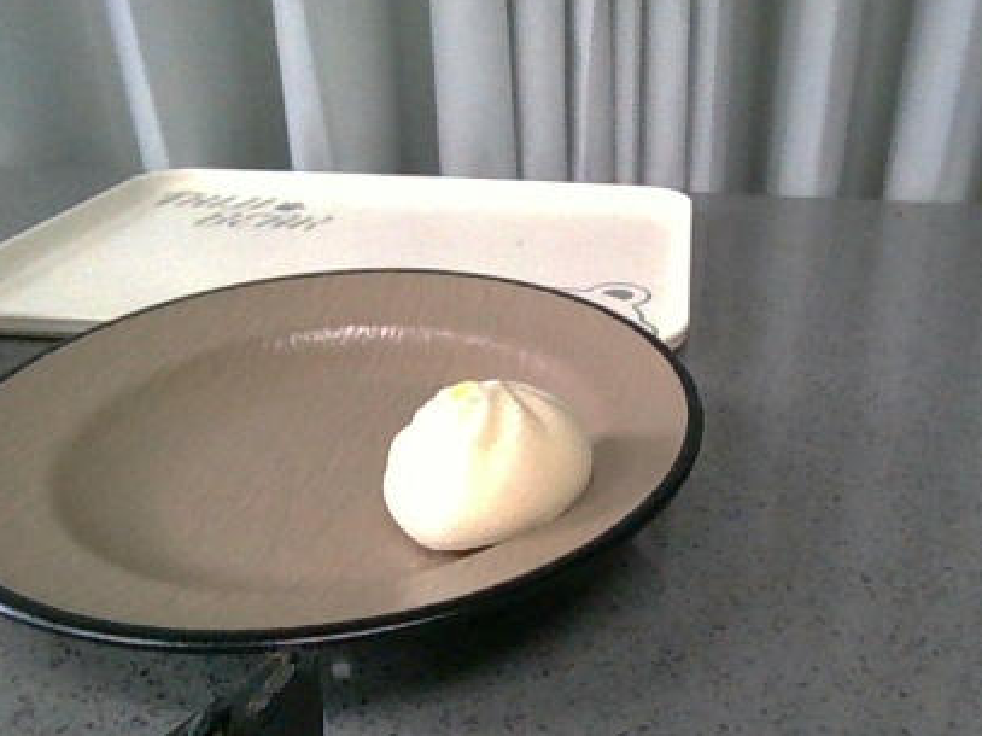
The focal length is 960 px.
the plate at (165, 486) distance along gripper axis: 7.1 inches.
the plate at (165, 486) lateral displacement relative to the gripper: 5.9 inches left.
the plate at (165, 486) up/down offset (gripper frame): 3.4 inches down.
